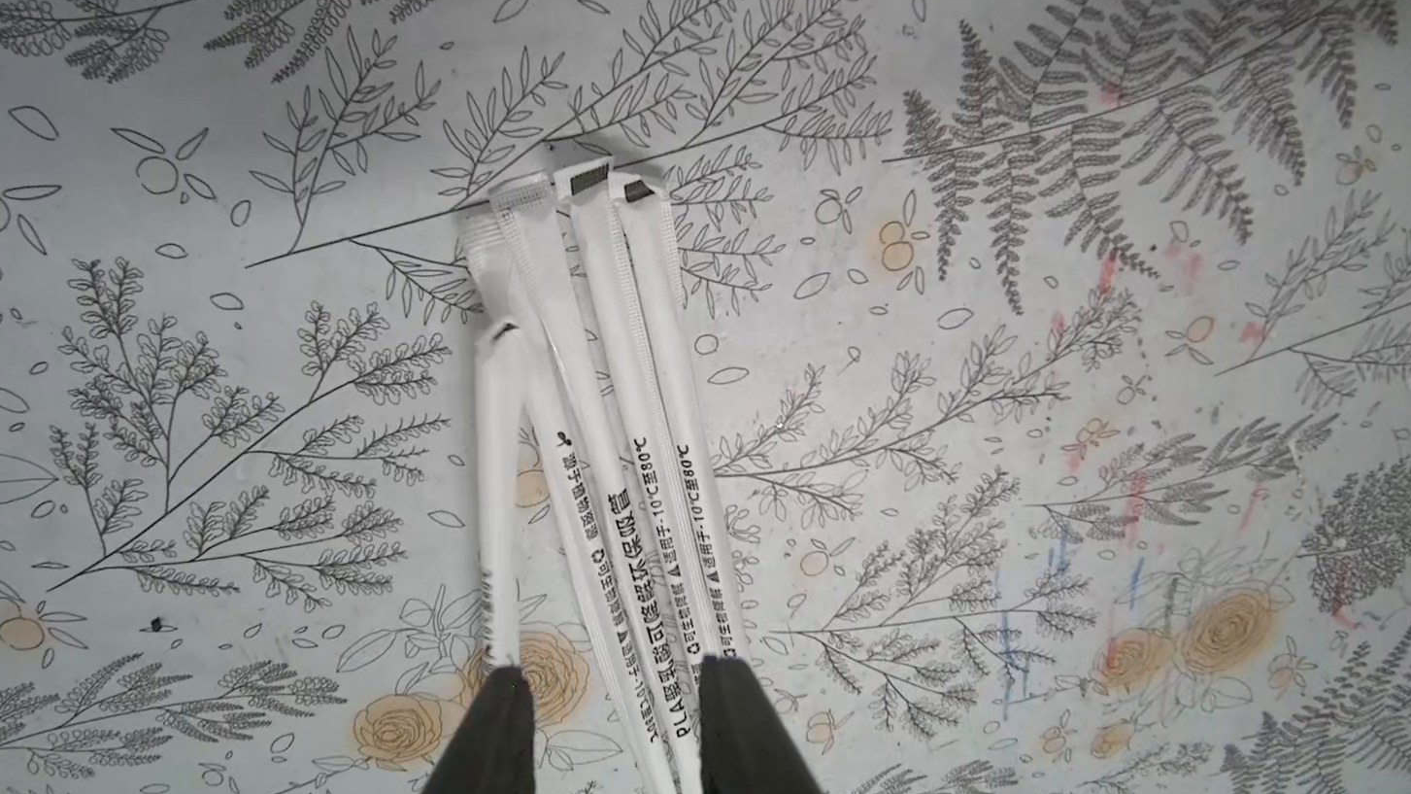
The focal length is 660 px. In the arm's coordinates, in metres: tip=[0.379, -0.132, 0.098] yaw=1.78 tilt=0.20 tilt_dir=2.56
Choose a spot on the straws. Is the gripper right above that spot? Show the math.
Straws: pixel (624, 388)
Where the gripper would land: (565, 412)
Gap right in the picture ≈ 0.016 m
Gap up in the picture ≈ 0.007 m
Picture right, in the arm's axes = (cos(yaw), sin(yaw)) = (cos(1.78), sin(1.78)) = (-0.208, 0.978)
Picture up, in the arm's axes = (-sin(yaw), cos(yaw)) = (-0.978, -0.208)
Move = gap right * picture right + gap up * picture up = 0.016 * (-0.208, 0.978) + 0.007 * (-0.978, -0.208) = (-0.010, 0.014) m
New position = tip + move = (0.379, -0.132) + (-0.010, 0.014) = (0.369, -0.118) m
Length of the move = sqrt((-0.010)^2 + 0.014^2) = 0.017 m
Lined up (within 0.02 m)? 0.017 < 0.02, so yes
